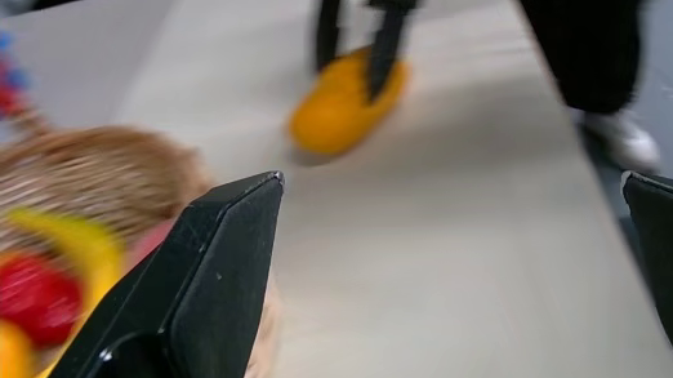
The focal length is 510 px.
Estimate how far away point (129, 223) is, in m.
0.314
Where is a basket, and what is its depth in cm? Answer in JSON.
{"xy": [124, 178], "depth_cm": 29.5}
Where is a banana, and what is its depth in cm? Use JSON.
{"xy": [90, 247], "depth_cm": 28.8}
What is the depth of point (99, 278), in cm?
27.7
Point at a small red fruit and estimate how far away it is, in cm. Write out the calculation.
Pixel: (39, 297)
Edge pixels: (40, 257), (40, 346)
Span in the image = 346 - 257 = 89 px
True span ≈ 5.0 cm
Depth = focal length × true span / span in the image = 510 × 5.0 / 89 = 28.7 cm
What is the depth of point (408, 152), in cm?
36.3
